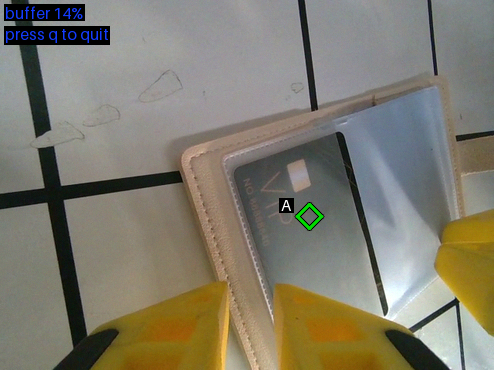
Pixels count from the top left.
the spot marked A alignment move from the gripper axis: right: 24 mm and up: 7 mm
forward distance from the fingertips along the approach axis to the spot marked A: 36 mm
